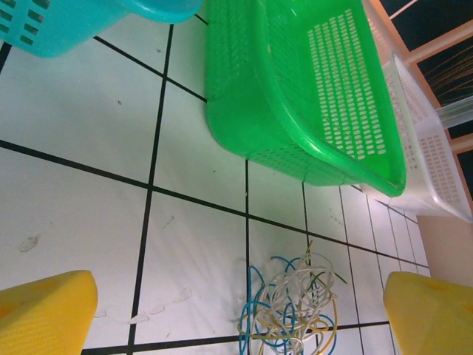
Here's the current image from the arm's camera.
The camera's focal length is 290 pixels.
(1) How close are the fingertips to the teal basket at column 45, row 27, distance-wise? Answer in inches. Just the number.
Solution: 6.0
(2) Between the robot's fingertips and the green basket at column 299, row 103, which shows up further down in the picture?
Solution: the robot's fingertips
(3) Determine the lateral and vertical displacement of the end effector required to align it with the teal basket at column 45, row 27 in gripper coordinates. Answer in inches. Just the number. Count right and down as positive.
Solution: [-3.8, -3.0]
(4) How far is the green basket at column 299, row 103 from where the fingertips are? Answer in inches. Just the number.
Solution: 13.8
